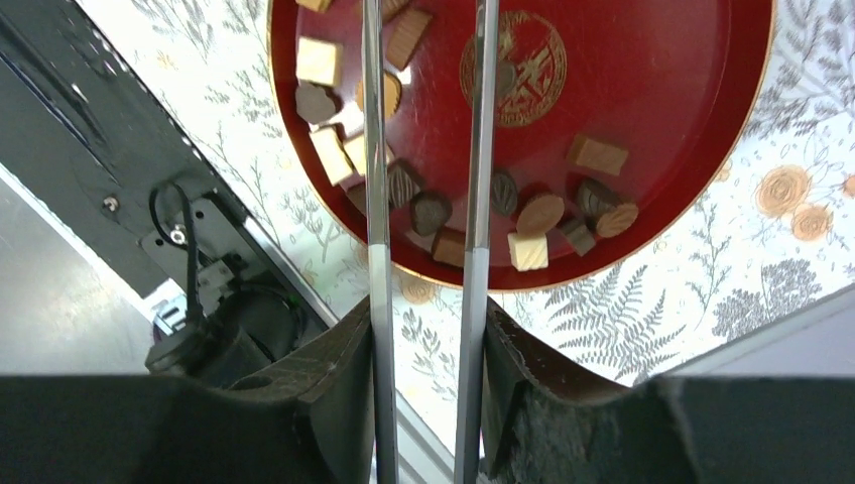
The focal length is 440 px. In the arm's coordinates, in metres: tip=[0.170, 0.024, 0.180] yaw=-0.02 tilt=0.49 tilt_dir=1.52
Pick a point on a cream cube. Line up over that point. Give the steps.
Cream cube: pixel (529, 247)
Going straight down, the gripper lands at: (428, 180)
Error right in the image ≈ 0.074 m
Error up in the image ≈ -0.047 m
Image right, in the arm's axes = (cos(yaw), sin(yaw)) = (cos(-0.02), sin(-0.02)) = (1.000, -0.020)
Image up, in the arm's axes = (-sin(yaw), cos(yaw)) = (0.020, 1.000)
Move = error right · image right + error up · image up = 0.074 · (1.000, -0.020) + (-0.047) · (0.020, 1.000) = (0.073, -0.048) m
Target = tip + move = (0.170, 0.024) + (0.073, -0.048) = (0.243, -0.024) m
Length of the move = √(0.073² + (-0.048)²) = 0.087 m
Lined up before moving (within 0.02 m)? 0.087 ≥ 0.02, so no
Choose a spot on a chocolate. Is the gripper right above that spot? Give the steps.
Chocolate: pixel (429, 204)
Going straight down, the gripper lands at: (428, 180)
Error right in the image ≈ 0.001 m
Error up in the image ≈ -0.013 m
Image right, in the arm's axes = (cos(yaw), sin(yaw)) = (cos(-0.02), sin(-0.02)) = (1.000, -0.020)
Image up, in the arm's axes = (-sin(yaw), cos(yaw)) = (0.020, 1.000)
Move = error right · image right + error up · image up = 0.001 · (1.000, -0.020) + (-0.013) · (0.020, 1.000) = (0.001, -0.013) m
Target = tip + move = (0.170, 0.024) + (0.001, -0.013) = (0.171, 0.011) m
Length of the move = √(0.001² + (-0.013)²) = 0.013 m
Lined up (within 0.02 m)? 0.013 < 0.02, so yes
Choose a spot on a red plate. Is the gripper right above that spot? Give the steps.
Red plate: pixel (648, 81)
Going straight down, the gripper lands at: (428, 180)
Error right in the image ≈ 0.148 m
Error up in the image ≈ 0.067 m
Image right, in the arm's axes = (cos(yaw), sin(yaw)) = (cos(-0.02), sin(-0.02)) = (1.000, -0.020)
Image up, in the arm's axes = (-sin(yaw), cos(yaw)) = (0.020, 1.000)
Move = error right · image right + error up · image up = 0.148 · (1.000, -0.020) + 0.067 · (0.020, 1.000) = (0.149, 0.064) m
Target = tip + move = (0.170, 0.024) + (0.149, 0.064) = (0.319, 0.088) m
Length of the move = √(0.149² + 0.064²) = 0.162 m
Lined up (within 0.02 m)? 0.162 ≥ 0.02, so no
